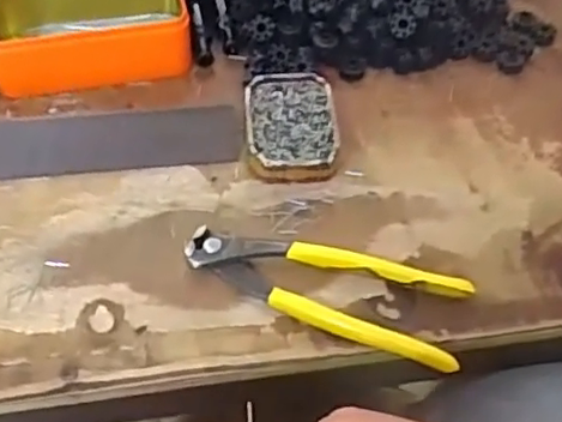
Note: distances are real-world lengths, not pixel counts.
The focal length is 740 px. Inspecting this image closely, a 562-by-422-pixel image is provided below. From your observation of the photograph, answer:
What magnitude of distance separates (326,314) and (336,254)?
0.130 feet

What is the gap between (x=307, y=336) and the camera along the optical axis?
0.417m

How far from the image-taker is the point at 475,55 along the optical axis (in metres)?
0.562

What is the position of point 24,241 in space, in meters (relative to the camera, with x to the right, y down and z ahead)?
(-0.158, 0.019, 0.448)

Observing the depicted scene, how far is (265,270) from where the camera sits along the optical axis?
445mm

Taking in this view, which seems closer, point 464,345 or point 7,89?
point 464,345

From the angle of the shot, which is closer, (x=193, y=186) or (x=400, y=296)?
(x=400, y=296)

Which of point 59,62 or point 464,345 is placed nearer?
point 464,345

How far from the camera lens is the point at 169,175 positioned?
491mm

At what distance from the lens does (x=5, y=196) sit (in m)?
0.470

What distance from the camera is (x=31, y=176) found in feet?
1.582

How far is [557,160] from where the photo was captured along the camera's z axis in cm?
50.8

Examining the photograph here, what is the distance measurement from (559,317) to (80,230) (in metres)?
0.289

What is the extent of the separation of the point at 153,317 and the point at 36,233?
0.097 m

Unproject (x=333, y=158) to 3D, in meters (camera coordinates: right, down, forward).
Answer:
(0.035, -0.034, 0.487)

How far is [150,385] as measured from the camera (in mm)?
403

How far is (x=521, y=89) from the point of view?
55.0 centimetres

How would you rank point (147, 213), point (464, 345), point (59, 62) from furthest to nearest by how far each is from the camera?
point (59, 62)
point (147, 213)
point (464, 345)

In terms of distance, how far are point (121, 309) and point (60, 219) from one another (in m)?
0.079

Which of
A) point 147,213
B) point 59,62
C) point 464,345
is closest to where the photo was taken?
point 464,345

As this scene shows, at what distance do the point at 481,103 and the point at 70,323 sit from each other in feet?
1.067

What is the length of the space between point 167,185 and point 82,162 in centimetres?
6.2

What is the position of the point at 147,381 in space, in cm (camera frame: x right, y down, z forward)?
(-7.3, 9.4, 40.2)
